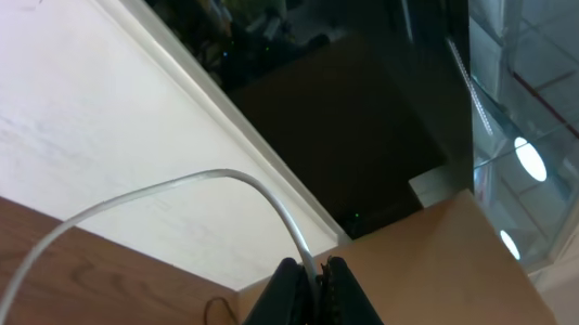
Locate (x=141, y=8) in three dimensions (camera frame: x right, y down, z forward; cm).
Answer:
(-18.2, -19.2, 44.2)

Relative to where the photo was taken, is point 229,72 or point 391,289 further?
point 391,289

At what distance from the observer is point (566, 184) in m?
1.619

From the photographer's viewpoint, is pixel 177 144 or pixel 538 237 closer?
pixel 177 144

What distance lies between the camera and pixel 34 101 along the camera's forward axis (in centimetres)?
47.4

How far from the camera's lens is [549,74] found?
4.391 ft

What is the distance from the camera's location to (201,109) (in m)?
0.556

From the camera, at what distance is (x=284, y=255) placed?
102.1cm

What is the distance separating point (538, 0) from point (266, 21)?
1.115 metres

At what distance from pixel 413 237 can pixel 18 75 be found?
92.3 centimetres

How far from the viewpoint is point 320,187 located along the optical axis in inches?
37.03

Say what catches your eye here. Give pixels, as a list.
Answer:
- white cable (182, 183)

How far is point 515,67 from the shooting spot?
1.443 m

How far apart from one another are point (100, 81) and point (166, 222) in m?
0.363

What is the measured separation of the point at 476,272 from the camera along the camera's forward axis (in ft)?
2.842

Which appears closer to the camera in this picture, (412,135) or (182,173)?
(182,173)

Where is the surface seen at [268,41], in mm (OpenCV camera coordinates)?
(-34, -200, 581)

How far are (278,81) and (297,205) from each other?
1.053 ft
